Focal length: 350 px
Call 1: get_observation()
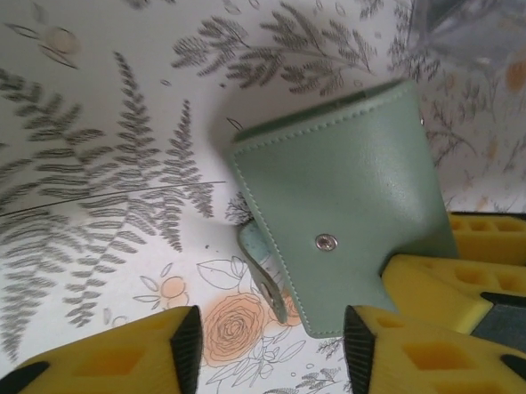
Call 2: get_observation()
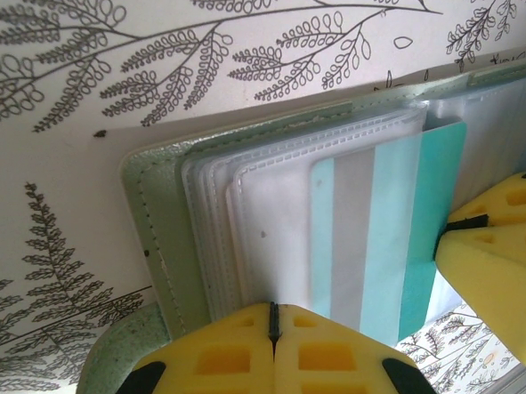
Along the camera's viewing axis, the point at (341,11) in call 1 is 16.2 centimetres out.
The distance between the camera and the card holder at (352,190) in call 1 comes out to 13.1 centimetres.
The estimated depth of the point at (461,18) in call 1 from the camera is 17.8 centimetres.
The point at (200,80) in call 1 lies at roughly 13.3 centimetres from the camera.
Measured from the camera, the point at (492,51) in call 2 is 10.8 centimetres away.
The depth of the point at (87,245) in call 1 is 12.6 centimetres.
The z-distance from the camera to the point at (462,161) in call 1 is 25.8 centimetres.
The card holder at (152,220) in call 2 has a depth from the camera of 7.8 centimetres.
